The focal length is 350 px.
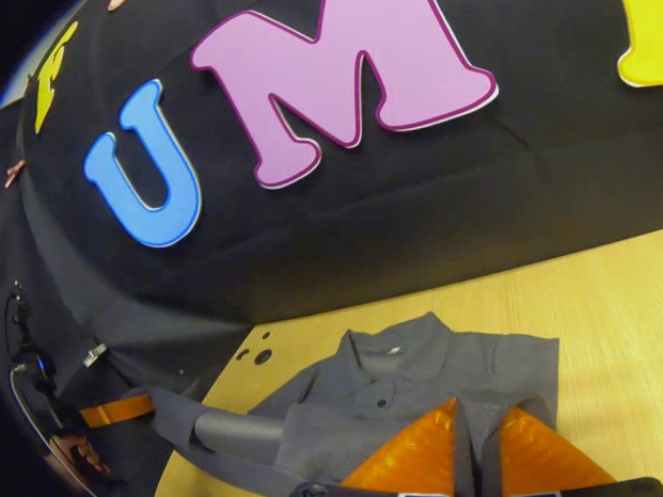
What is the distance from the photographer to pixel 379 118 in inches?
15.27

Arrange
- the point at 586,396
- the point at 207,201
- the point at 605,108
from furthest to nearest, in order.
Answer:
1. the point at 207,201
2. the point at 605,108
3. the point at 586,396

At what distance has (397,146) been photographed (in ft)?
1.33

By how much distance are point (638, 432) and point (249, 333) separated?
83.0 cm

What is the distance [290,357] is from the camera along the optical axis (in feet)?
2.10

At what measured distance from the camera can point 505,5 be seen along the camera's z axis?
251mm

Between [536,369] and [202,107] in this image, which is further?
[202,107]

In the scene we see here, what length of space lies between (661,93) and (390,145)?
14.29 inches

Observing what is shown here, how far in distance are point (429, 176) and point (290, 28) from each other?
29.3cm

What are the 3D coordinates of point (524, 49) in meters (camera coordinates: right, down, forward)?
(0.185, -0.259, 0.276)

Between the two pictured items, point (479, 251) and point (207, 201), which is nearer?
point (479, 251)

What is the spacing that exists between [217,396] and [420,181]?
63.2 cm

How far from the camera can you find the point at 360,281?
1.990 ft

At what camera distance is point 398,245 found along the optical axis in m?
0.52

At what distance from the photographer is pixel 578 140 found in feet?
1.04

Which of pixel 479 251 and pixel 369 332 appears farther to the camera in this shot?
pixel 369 332

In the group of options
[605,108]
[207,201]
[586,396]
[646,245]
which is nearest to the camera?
[586,396]

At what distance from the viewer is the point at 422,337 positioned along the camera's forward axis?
0.46m

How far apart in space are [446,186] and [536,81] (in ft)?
0.64

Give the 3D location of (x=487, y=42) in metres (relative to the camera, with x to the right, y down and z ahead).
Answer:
(0.143, -0.265, 0.287)

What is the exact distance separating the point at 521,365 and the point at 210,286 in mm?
637

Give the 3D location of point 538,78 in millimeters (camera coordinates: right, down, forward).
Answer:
(212, -228, 291)

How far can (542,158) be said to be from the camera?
0.35 metres
